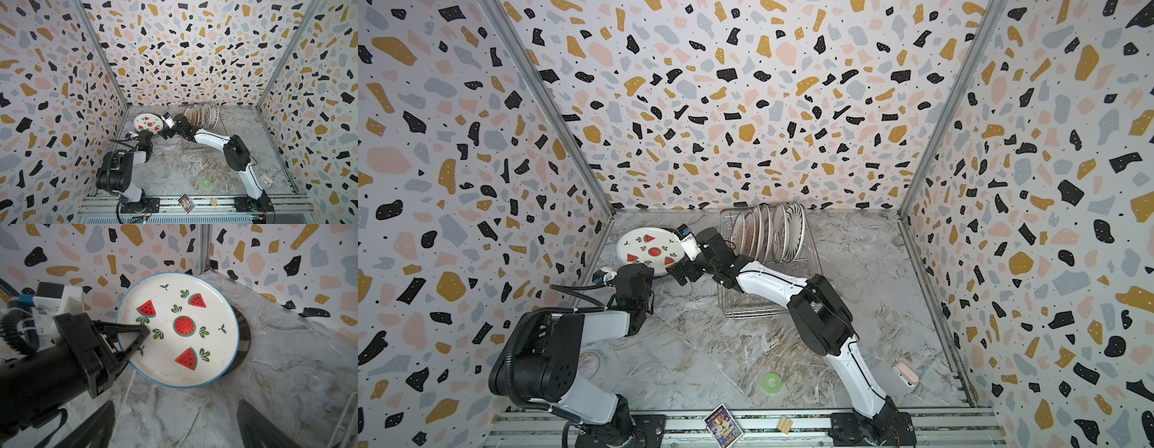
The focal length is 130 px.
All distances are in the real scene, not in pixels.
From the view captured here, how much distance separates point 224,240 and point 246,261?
106mm

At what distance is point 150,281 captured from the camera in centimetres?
23.9

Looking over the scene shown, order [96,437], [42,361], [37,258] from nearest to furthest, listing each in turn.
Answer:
[96,437] < [42,361] < [37,258]

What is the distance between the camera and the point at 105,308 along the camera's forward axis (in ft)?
1.43

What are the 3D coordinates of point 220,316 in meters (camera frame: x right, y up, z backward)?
(0.083, 0.033, -0.236)

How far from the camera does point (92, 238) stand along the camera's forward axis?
0.32 meters

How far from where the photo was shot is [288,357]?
0.838ft

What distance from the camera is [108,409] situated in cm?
8.5

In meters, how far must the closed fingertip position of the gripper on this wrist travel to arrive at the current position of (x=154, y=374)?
0.09

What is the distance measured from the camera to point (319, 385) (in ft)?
0.72

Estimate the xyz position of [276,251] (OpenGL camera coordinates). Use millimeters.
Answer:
(252, 195, -313)

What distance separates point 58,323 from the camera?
0.11 metres

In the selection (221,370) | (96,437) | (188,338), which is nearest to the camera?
(96,437)

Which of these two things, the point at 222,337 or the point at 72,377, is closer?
the point at 72,377

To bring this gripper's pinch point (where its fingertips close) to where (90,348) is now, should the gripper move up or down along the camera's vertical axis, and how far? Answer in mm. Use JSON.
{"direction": "up", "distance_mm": 39}

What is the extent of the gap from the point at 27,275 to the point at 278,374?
587 mm

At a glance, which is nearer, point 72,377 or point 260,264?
point 72,377

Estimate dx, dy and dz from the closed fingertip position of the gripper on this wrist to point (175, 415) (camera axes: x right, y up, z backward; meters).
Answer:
(-0.001, -0.083, -0.126)

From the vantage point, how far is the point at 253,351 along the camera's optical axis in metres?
0.27

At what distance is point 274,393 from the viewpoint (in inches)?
8.73

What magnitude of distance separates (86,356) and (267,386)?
28.3cm

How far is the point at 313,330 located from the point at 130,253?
51.0cm

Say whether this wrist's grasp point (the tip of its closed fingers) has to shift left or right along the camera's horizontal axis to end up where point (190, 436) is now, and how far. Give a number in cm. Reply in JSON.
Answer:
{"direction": "right", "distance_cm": 2.4}

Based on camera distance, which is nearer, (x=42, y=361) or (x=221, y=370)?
(x=42, y=361)

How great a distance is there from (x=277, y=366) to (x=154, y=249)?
1.475 ft

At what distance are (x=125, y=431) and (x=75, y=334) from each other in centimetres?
18.4

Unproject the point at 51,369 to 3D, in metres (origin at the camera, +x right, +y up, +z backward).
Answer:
(-0.112, -0.029, -0.111)
